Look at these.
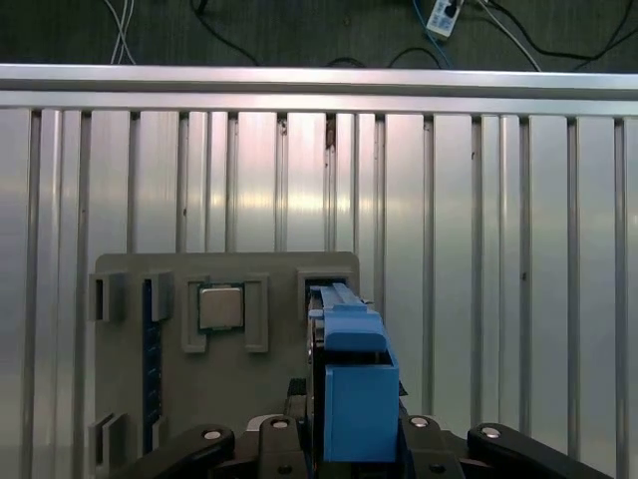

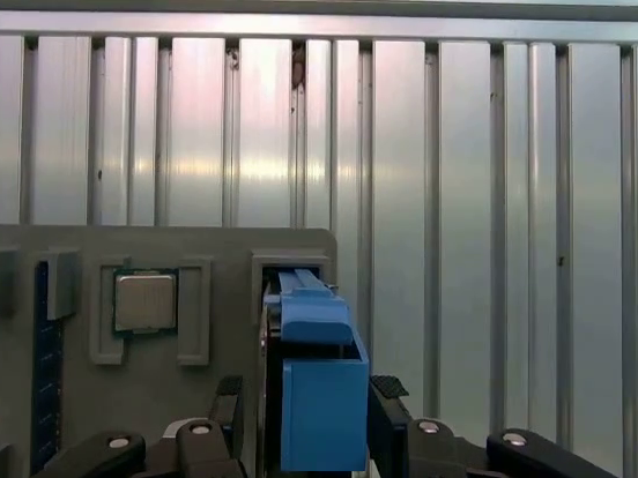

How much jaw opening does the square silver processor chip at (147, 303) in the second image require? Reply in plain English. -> About 1.2 in, judging by the image.
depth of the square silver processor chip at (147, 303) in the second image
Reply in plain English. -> The depth is 9.8 in.
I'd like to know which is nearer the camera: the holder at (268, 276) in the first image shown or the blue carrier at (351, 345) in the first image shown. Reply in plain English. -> Closer: the blue carrier
